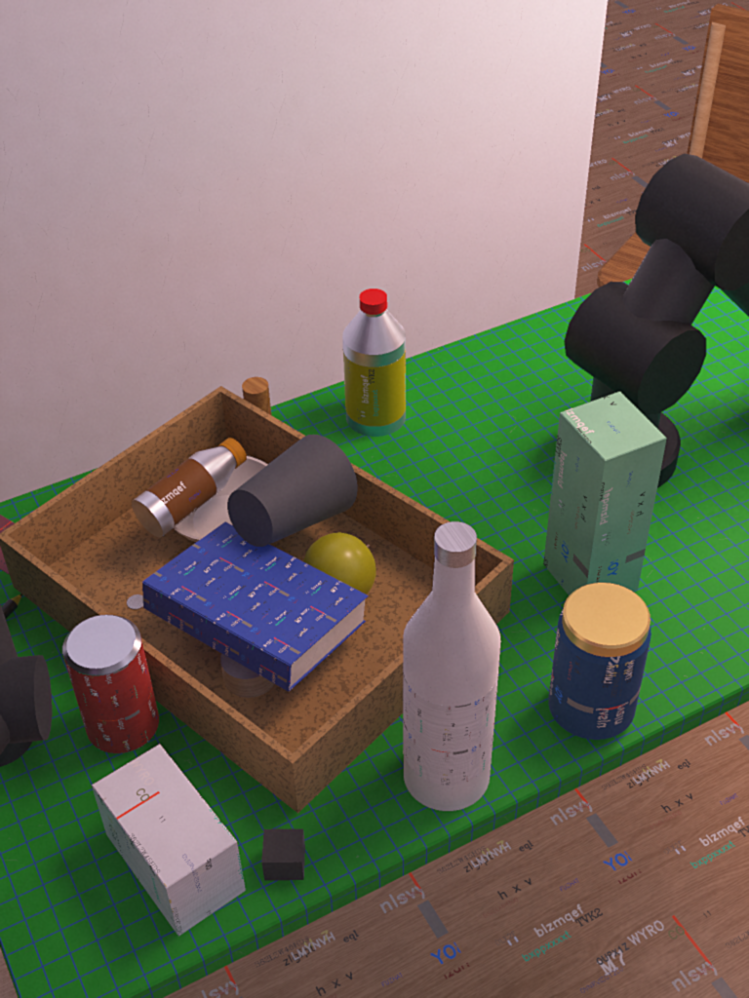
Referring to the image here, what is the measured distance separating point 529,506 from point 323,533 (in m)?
0.222

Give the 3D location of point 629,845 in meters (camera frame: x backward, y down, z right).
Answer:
(-2.118, 0.573, 0.422)

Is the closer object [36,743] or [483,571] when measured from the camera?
[36,743]

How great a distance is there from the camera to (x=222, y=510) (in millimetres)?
1360

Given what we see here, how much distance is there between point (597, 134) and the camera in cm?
380.1

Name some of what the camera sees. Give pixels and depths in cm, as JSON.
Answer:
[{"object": "jar", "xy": [599, 661], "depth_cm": 107.1}, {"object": "bottle", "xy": [374, 367], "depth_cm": 138.1}]

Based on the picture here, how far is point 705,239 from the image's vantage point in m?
1.214

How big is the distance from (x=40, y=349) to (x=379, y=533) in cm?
57.0

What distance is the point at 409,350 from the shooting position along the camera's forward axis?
1953 mm

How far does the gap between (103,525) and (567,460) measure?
1.628 ft

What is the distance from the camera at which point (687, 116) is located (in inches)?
152.41

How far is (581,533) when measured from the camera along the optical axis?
120.3 centimetres

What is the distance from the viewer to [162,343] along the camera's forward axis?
5.633ft

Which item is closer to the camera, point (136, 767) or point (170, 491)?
point (136, 767)

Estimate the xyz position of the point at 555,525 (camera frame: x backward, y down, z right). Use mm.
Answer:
(-1250, 26, 177)

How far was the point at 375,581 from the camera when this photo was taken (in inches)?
50.75

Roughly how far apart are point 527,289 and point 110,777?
1193mm

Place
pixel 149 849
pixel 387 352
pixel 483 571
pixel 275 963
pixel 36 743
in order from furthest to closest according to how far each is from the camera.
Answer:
pixel 275 963
pixel 387 352
pixel 483 571
pixel 36 743
pixel 149 849
